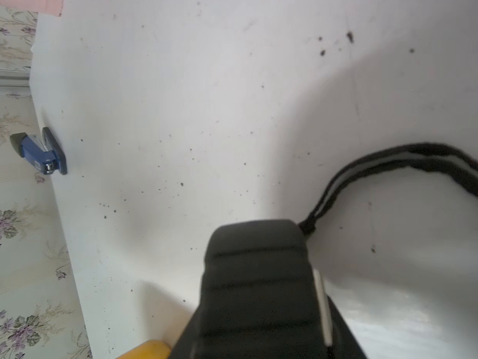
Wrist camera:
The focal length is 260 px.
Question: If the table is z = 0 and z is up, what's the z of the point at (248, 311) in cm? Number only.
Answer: 5.6

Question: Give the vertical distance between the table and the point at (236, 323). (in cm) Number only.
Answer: 5.9

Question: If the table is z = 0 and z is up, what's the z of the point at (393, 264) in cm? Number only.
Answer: 0.0

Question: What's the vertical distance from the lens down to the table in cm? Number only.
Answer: 9.7

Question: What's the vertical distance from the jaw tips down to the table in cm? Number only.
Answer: 3.7

